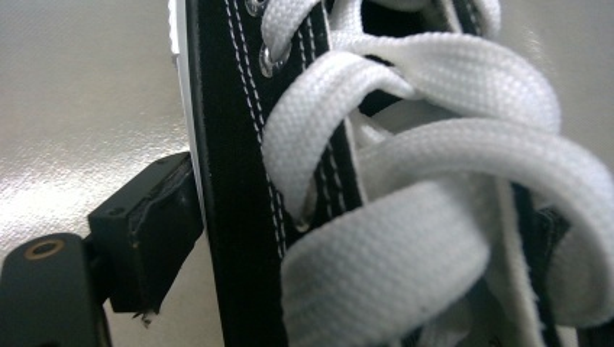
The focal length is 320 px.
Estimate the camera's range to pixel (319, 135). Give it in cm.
6.0 cm
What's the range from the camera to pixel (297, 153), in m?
0.062 m
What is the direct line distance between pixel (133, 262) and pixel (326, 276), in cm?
4.4 cm
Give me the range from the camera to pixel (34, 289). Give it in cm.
5.7 cm
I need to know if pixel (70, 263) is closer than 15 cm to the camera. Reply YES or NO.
YES
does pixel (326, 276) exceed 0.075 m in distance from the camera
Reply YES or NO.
NO
